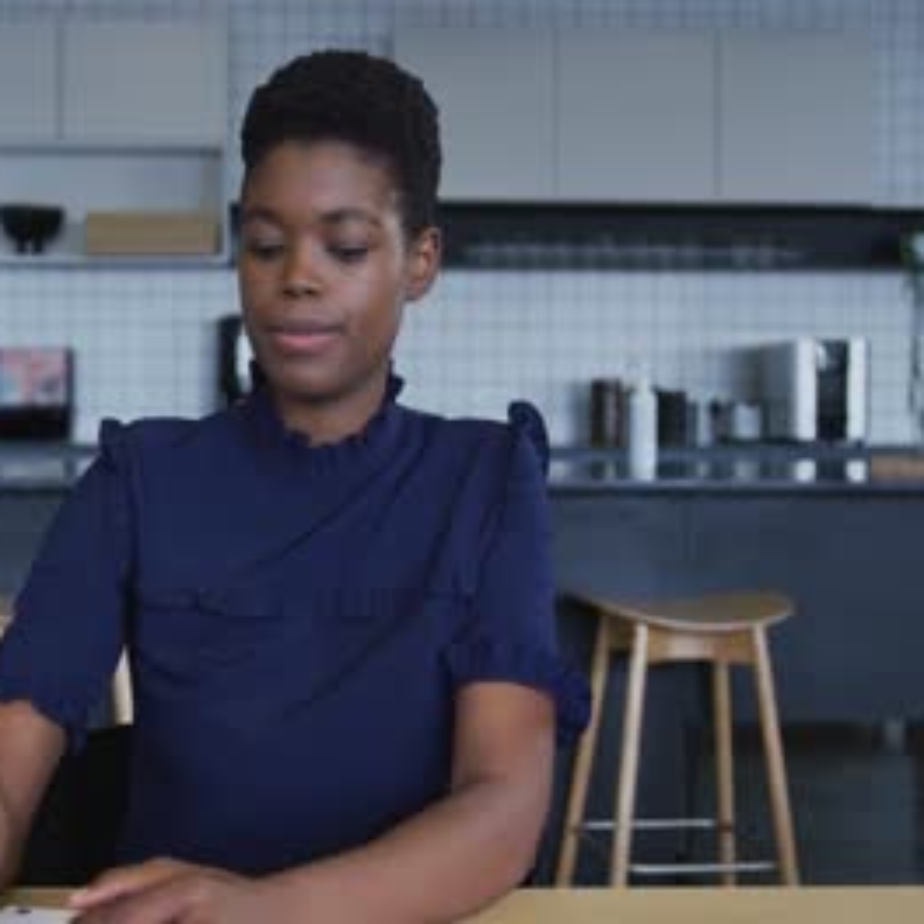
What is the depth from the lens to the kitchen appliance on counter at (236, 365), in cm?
613.9
